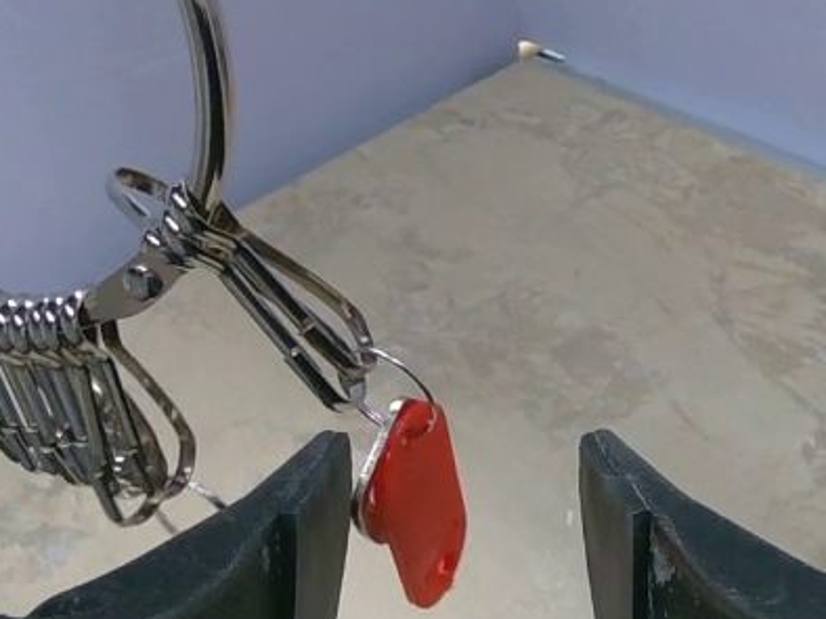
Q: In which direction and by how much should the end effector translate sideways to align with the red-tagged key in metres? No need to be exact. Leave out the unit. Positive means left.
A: 0.01
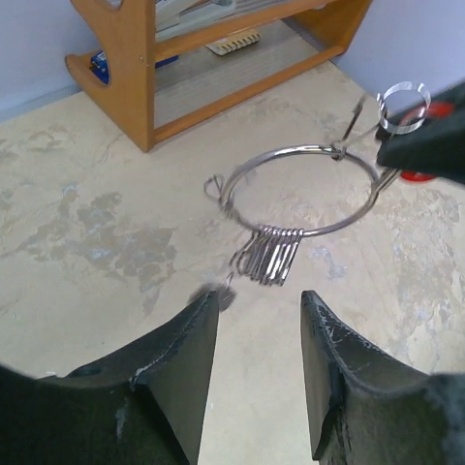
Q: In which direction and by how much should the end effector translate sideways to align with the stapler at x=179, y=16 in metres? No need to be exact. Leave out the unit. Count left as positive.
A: 0.11
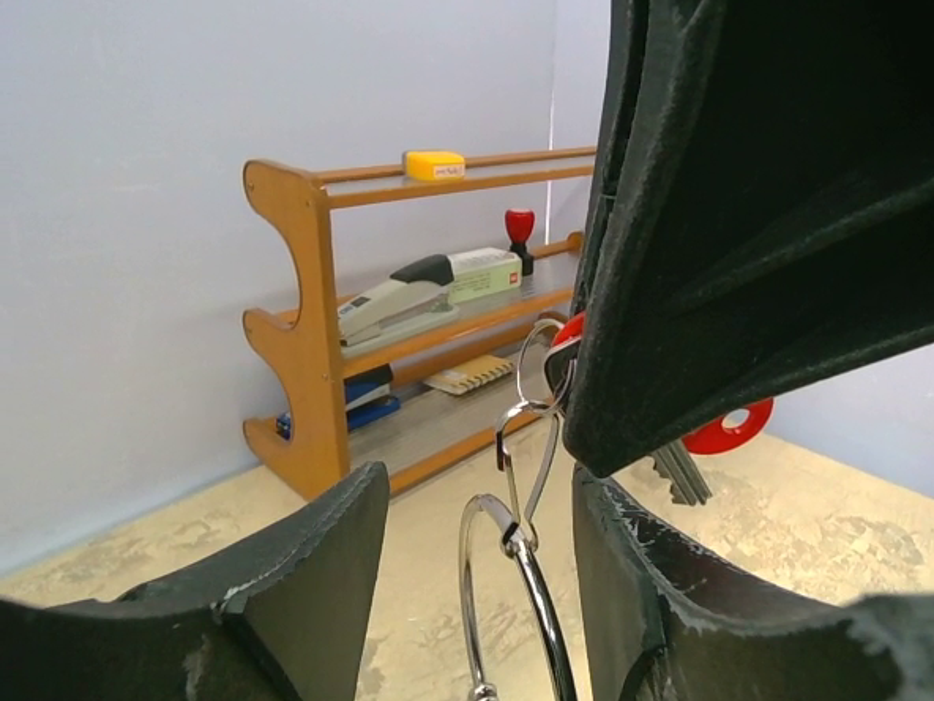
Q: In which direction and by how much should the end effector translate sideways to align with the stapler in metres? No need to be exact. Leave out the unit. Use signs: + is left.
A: 0.09
